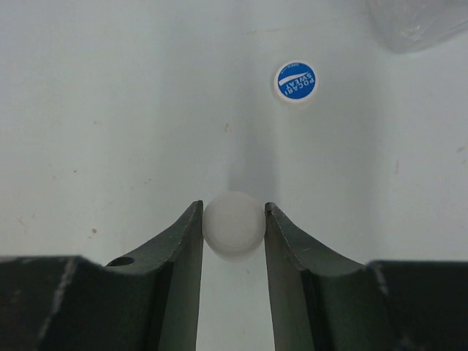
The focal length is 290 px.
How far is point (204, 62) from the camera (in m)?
0.22
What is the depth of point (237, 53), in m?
0.21
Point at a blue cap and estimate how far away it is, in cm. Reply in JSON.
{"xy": [295, 80], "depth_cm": 19.0}
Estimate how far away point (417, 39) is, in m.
0.19
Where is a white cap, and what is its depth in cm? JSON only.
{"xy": [234, 225], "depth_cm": 13.8}
